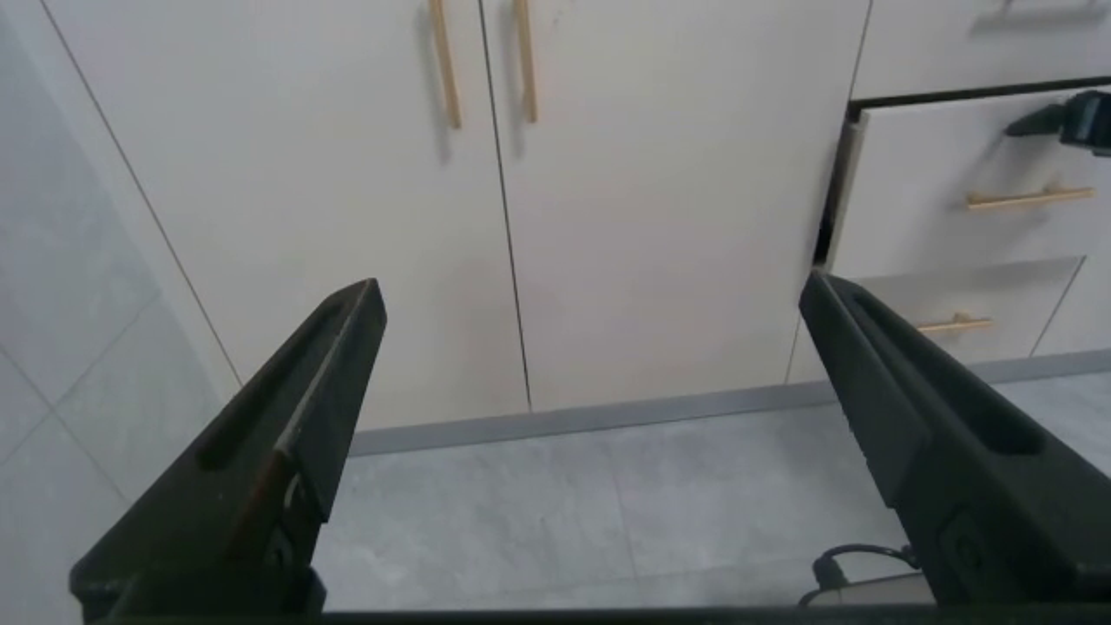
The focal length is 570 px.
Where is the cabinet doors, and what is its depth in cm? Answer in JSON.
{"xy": [486, 191], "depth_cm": 68.1}
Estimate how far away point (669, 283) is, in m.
0.791
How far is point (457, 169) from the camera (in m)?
0.660
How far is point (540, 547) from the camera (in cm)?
85.9
